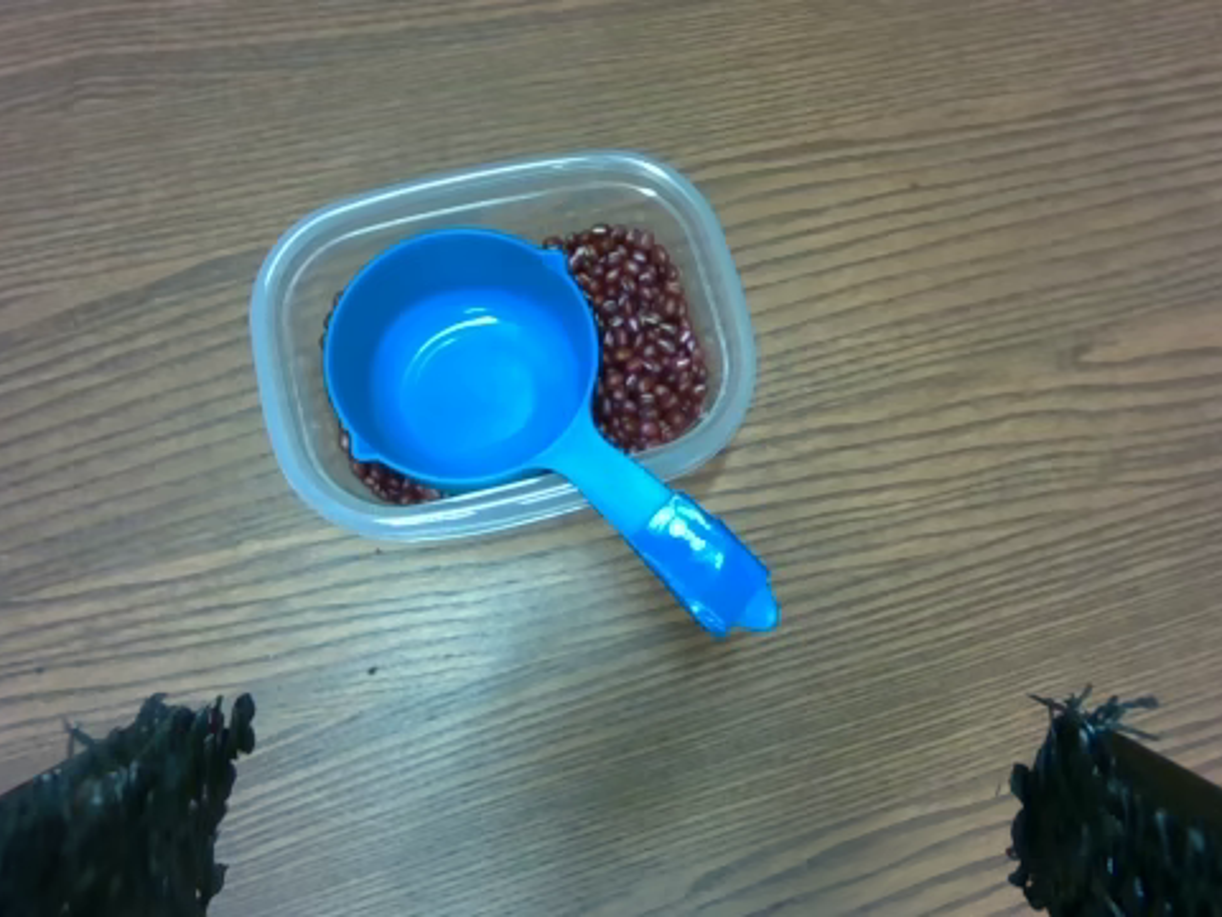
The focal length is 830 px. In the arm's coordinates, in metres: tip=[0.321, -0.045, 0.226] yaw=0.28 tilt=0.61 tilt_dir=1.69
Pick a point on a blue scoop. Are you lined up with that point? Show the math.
Blue scoop: at (459, 329)
Where the gripper would land if lowered straight down: (572, 647)
Error right in the picture ≈ -0.044 m
Error up in the picture ≈ 0.117 m
Picture right, in the arm's axes = (cos(yaw), sin(yaw)) = (cos(0.28), sin(0.28)) = (0.961, 0.276)
Picture up, in the arm's axes = (-sin(yaw), cos(yaw)) = (-0.276, 0.961)
Move = error right × picture right + error up × picture up = -0.044 × (0.961, 0.276) + 0.117 × (-0.276, 0.961) = (-0.075, 0.100) m
New position = tip + move = (0.321, -0.045) + (-0.075, 0.100) = (0.246, 0.055) m
Length of the move = √((-0.075)² + 0.100²) = 0.125 m
Lined up (within 0.02 m)? 0.125 ≥ 0.02, so no
